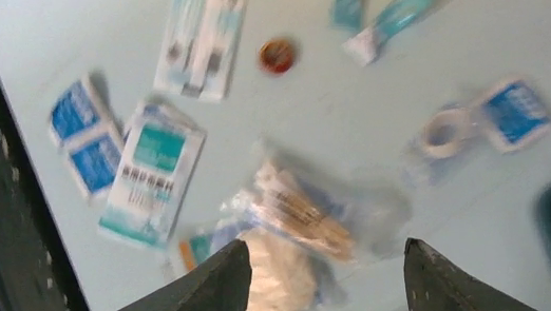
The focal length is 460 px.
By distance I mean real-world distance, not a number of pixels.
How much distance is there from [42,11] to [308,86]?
0.781 ft

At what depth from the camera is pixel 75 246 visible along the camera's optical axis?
38.5 centimetres

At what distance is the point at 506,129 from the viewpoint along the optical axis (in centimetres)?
31.5

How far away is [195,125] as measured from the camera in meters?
0.375

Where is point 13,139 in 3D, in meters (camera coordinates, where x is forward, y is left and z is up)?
(0.411, 0.219, 0.012)

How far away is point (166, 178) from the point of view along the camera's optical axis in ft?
1.214

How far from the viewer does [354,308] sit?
330 millimetres

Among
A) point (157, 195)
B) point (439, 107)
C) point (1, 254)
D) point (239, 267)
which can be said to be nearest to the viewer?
point (239, 267)

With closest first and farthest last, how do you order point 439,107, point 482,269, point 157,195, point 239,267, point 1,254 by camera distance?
point 239,267 → point 482,269 → point 439,107 → point 157,195 → point 1,254

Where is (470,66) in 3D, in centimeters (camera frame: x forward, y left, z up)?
(33.3, -14.7, 6.7)

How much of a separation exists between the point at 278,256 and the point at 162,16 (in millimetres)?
217

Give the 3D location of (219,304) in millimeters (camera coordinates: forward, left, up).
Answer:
(107, 13, -35)

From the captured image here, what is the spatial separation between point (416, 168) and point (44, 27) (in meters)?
0.330

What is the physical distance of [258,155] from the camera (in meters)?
0.361

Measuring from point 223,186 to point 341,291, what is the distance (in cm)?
12.3

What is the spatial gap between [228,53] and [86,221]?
0.179 m

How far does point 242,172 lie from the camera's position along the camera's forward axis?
362 millimetres

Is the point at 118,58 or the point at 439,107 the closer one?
the point at 439,107

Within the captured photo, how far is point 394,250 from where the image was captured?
32.9 centimetres

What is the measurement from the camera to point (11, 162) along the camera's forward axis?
40.5 centimetres

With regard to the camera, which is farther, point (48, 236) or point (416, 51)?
point (48, 236)

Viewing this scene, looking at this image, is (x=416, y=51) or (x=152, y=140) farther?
(x=152, y=140)
